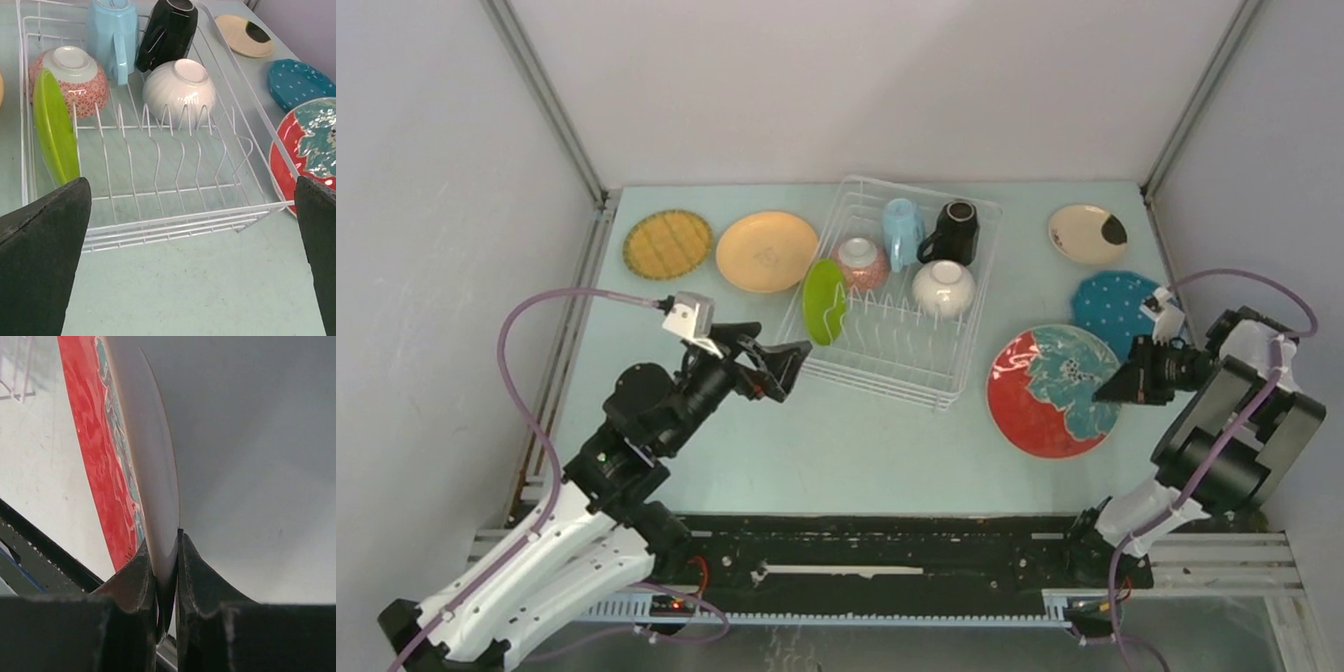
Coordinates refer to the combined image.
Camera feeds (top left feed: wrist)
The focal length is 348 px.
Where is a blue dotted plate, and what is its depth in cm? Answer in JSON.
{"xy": [300, 82], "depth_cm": 77.7}
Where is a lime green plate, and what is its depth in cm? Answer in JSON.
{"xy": [54, 127], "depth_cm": 32.3}
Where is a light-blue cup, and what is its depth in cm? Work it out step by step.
Position in the image: (115, 32)
Opposite edges: (86, 38), (136, 38)
Size in pixels = 136 - 86 = 50 px
True size ~ 7.2 cm
Distance = focal length * true size / size in pixels = 348 * 7.2 / 50 = 50.1 cm
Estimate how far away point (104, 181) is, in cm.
45.4
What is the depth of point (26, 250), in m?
0.09
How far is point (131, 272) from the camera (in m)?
0.39
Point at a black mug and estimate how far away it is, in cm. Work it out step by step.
Position in the image: (168, 29)
Opposite edges: (146, 29), (190, 44)
Size in pixels = sqrt((190 - 146)**2 + (44 - 29)**2) = 46 px
True size ~ 7.4 cm
Distance = focal length * true size / size in pixels = 348 * 7.4 / 46 = 56.0 cm
